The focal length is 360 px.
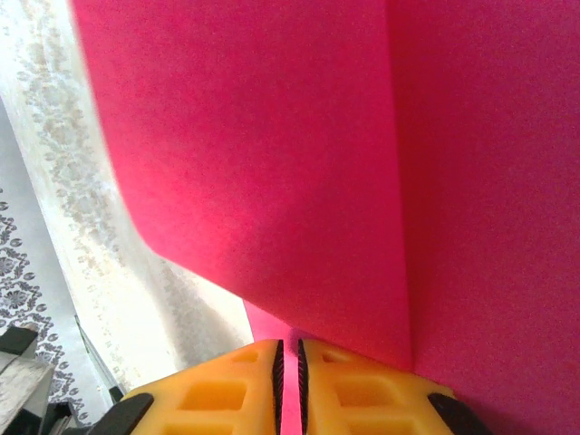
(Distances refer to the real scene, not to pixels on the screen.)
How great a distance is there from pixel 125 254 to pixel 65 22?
0.410 ft

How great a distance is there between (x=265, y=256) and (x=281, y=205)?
0.060 feet

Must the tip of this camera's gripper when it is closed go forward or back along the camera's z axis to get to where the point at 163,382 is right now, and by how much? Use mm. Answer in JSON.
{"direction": "back", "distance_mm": 25}

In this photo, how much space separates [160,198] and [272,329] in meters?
0.069

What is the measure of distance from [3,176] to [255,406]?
63.1 cm

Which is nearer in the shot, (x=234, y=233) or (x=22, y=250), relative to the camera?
(x=234, y=233)

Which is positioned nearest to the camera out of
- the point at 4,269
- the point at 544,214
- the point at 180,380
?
the point at 544,214

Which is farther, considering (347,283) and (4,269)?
(4,269)

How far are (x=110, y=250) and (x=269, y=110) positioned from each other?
21.6cm

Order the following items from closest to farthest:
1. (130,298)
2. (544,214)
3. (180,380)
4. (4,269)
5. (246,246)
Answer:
(544,214)
(180,380)
(246,246)
(130,298)
(4,269)

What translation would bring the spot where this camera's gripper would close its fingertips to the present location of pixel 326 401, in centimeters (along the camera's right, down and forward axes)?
(0.6, -0.4, -3.2)

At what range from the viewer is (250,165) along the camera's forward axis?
0.283 ft

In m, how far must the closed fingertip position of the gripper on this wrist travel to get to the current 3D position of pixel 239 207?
0.042

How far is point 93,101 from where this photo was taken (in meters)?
0.173

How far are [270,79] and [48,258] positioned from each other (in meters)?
0.644

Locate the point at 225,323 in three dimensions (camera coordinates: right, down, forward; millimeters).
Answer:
(-24, 38, 134)

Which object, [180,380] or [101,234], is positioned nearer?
[180,380]

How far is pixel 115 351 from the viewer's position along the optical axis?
384mm

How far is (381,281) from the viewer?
0.068 m

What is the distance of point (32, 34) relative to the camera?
9.00 inches

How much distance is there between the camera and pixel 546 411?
52 millimetres

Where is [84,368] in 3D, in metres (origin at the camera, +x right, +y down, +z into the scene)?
(-0.378, 0.271, 0.649)

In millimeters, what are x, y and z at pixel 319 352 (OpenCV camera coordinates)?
(7, 29, 80)

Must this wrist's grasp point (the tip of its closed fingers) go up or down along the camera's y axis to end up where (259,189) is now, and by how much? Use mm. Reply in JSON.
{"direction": "up", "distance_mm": 43}

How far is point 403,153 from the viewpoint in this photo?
5.6cm

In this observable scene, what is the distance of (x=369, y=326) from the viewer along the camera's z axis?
0.074 meters

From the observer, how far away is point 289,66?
66 mm
